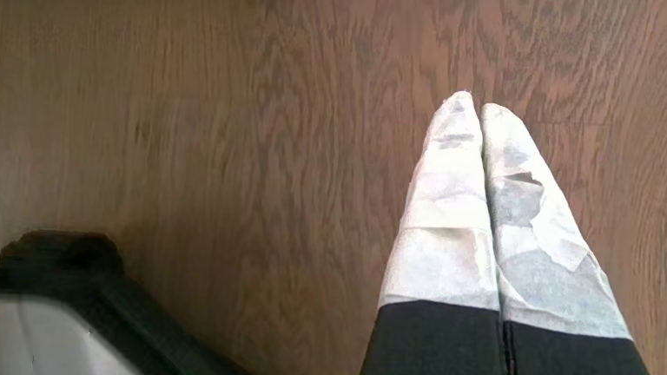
The camera is separated from the point at x=368, y=254 by 605 millimeters.
In this image, the depth of the point at x=502, y=44 is roughly 565 millimeters.
For the point at x=20, y=292 versus the point at x=3, y=136, the deeper object is the point at x=3, y=136.
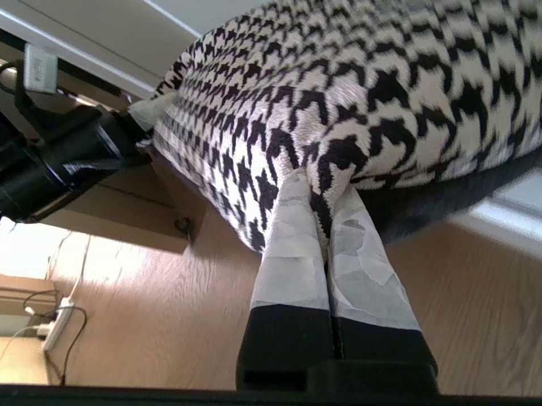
The camera is separated from the point at x=49, y=344 by 1394 millimeters.
In this image, the depth of the point at x=423, y=279 is roughly 440 millimeters.
For the point at x=418, y=260 versus the point at x=508, y=317, the deeper object is the point at x=418, y=260.
